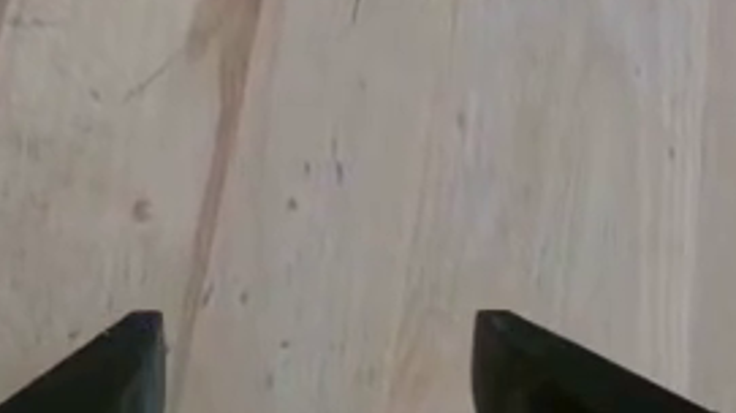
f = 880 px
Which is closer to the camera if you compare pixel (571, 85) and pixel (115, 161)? pixel (115, 161)
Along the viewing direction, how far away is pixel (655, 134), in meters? 0.247 m
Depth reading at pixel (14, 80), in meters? 0.144 m
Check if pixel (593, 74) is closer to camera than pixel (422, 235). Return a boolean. false
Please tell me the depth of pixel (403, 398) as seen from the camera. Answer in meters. 0.185 m
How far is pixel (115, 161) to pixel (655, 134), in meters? 0.152 m
